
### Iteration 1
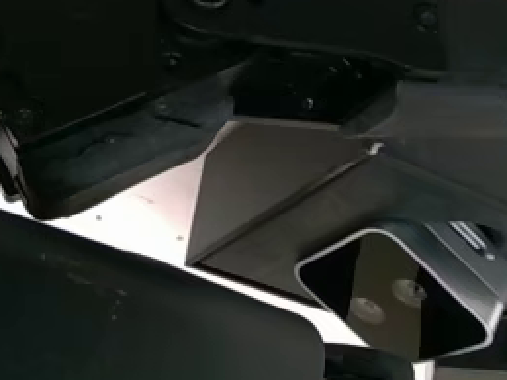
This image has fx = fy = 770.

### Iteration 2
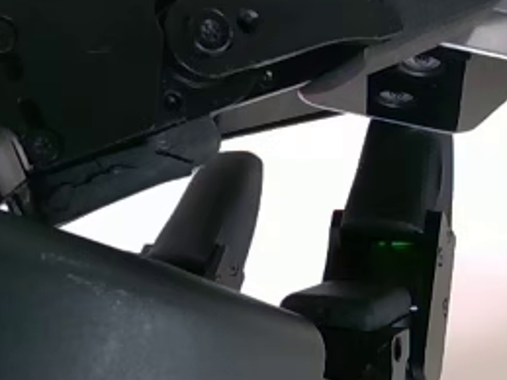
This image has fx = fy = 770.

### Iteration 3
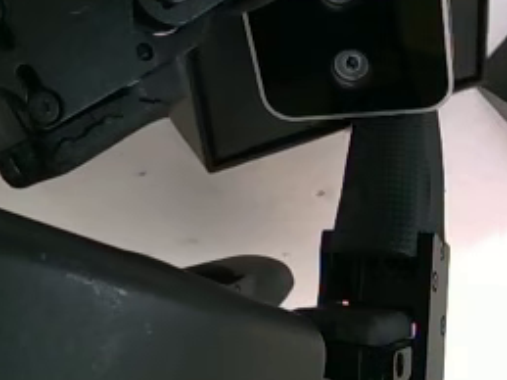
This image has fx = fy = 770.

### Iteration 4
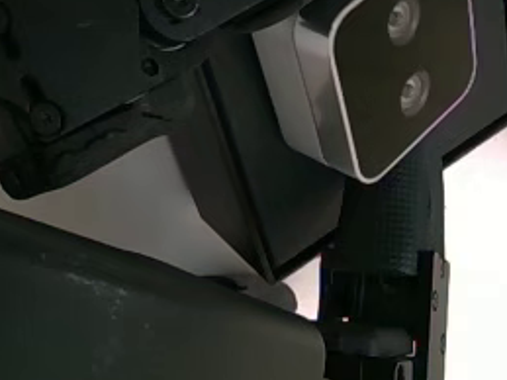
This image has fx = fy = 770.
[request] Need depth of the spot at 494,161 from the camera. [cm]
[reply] Roughly 29 centimetres.
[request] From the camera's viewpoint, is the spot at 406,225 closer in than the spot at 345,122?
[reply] No.
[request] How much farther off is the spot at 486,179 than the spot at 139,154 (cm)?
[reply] Roughly 10 centimetres.
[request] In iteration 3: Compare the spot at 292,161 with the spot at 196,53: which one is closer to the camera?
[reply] The spot at 196,53.
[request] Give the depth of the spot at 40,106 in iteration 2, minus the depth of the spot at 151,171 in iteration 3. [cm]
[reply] -16 centimetres.
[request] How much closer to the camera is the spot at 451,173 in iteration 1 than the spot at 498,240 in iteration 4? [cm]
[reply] 16 centimetres.
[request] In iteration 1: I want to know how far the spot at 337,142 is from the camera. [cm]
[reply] Roughly 16 centimetres.
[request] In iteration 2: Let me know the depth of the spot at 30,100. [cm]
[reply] Roughly 8 centimetres.
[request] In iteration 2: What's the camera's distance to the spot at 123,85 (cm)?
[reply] Roughly 9 centimetres.
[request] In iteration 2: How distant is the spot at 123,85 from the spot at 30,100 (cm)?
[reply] Roughly 1 centimetre.
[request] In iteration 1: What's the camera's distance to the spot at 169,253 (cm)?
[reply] Roughly 32 centimetres.
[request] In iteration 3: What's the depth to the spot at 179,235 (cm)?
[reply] Roughly 26 centimetres.
